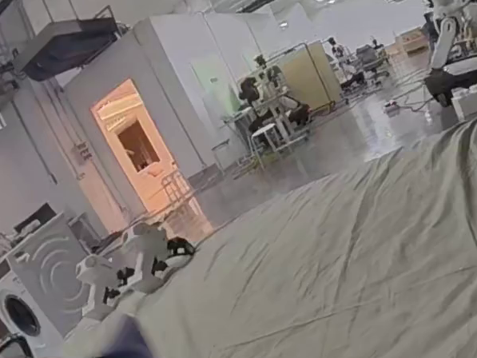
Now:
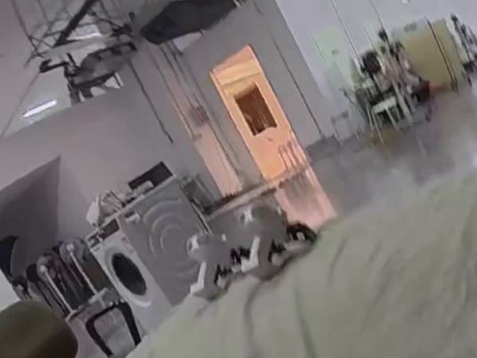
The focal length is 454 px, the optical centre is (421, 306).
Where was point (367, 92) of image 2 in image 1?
[246, 118]
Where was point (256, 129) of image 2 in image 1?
[139, 164]
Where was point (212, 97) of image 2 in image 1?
[94, 133]
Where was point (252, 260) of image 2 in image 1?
[137, 276]
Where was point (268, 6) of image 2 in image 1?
[148, 37]
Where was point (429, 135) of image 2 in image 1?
[308, 156]
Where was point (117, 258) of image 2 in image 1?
[10, 300]
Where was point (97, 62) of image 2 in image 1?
out of view
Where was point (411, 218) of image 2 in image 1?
[277, 220]
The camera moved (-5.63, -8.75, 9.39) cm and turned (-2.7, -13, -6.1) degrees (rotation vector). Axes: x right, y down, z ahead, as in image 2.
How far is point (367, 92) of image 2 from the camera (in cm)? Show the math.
Same point in image 1: (246, 118)
Lens distortion: too large to triangulate
Depth by eye ≈ 627.6 cm
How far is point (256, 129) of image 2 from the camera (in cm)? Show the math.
Same point in image 1: (139, 164)
Lens distortion: too large to triangulate
Depth by eye ≈ 708.8 cm
